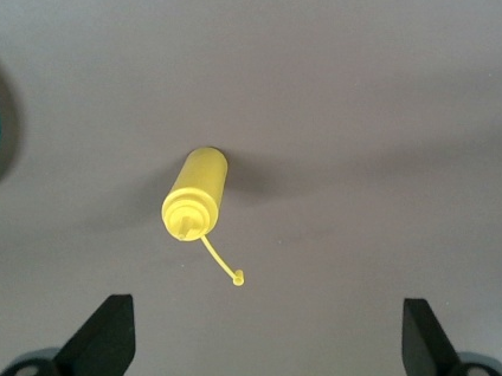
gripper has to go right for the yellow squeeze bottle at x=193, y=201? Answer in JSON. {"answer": false}
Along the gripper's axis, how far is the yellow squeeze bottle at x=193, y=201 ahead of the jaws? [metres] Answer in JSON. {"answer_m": 0.229}
